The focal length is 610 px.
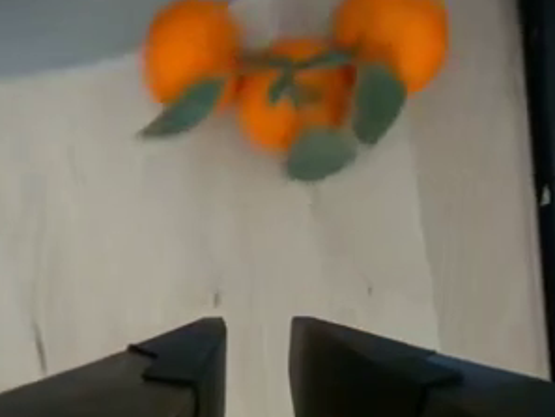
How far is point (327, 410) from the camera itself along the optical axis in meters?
0.082

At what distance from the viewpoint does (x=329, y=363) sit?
8.4cm

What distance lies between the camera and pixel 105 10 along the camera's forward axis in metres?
0.249

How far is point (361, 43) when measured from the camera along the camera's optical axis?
23.4cm

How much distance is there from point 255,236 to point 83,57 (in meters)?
0.107

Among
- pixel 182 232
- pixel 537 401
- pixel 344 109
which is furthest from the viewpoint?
pixel 182 232

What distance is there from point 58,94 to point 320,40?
0.111 meters

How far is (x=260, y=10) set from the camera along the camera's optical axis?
0.257 m

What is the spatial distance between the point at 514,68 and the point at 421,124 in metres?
0.045

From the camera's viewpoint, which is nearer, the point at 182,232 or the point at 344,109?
the point at 344,109

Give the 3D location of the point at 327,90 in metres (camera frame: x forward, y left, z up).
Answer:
(0.233, -0.018, 0.043)

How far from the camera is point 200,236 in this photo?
0.881 feet

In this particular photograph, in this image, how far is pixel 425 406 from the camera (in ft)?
0.204

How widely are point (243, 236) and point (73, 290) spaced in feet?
0.268

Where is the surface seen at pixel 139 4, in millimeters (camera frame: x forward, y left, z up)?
(250, 58, 84)

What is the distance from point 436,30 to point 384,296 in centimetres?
11.7

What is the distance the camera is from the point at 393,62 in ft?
0.754

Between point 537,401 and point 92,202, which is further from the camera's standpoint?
point 92,202

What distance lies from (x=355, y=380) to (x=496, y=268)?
0.228 metres

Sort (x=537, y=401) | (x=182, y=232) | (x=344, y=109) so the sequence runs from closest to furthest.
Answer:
(x=537, y=401) → (x=344, y=109) → (x=182, y=232)

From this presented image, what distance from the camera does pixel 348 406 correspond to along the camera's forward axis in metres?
0.077

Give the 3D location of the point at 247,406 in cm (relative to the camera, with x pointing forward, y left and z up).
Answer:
(28.3, 1.5, -9.4)

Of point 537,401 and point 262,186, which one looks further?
point 262,186
